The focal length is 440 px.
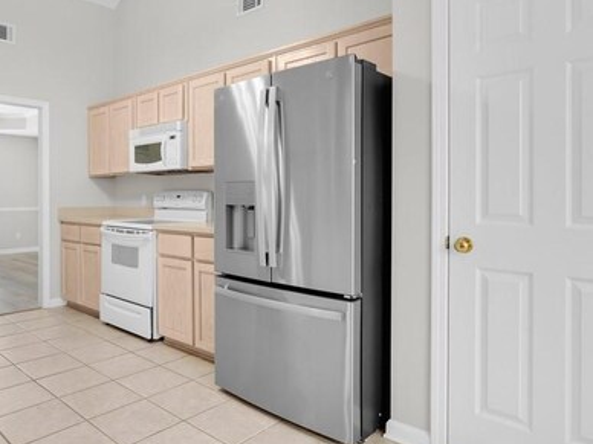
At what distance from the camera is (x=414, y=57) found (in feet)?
7.42

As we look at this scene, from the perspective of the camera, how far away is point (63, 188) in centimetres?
480

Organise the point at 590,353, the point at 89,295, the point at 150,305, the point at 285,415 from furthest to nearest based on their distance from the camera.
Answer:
the point at 89,295 > the point at 150,305 > the point at 285,415 > the point at 590,353

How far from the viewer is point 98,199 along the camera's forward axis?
5.17m

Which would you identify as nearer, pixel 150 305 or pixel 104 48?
pixel 150 305

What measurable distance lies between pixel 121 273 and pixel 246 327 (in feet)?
6.00

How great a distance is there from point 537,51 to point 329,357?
1664 mm

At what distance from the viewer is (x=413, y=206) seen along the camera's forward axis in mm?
2307

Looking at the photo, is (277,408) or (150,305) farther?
(150,305)

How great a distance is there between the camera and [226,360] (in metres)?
2.78

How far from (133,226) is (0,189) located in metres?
6.92

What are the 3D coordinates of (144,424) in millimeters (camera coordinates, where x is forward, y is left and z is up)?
(2377, 842, -1110)

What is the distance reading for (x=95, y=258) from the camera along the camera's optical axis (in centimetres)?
433

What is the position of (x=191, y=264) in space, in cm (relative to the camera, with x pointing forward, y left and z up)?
(338, 83, -33)

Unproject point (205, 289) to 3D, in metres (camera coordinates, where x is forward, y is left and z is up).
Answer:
(3.31, 0.70, -0.51)

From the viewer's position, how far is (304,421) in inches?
95.0

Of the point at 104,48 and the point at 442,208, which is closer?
the point at 442,208

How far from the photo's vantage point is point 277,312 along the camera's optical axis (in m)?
2.50

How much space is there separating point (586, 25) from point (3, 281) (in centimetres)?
699

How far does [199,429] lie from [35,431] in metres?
0.87

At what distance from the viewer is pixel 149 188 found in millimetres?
4800

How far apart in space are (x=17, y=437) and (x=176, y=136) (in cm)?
261

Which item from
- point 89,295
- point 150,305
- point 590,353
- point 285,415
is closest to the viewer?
point 590,353
